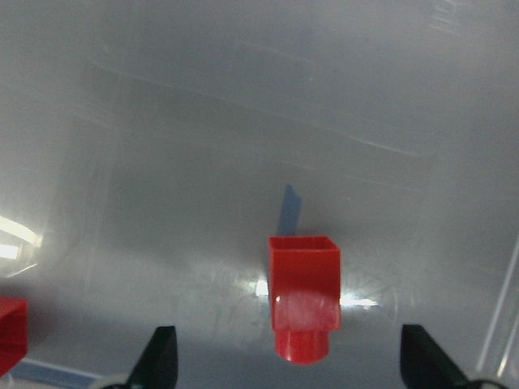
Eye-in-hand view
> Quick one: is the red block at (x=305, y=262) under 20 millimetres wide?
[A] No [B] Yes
[A] No
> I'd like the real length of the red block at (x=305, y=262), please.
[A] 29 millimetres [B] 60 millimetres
[B] 60 millimetres
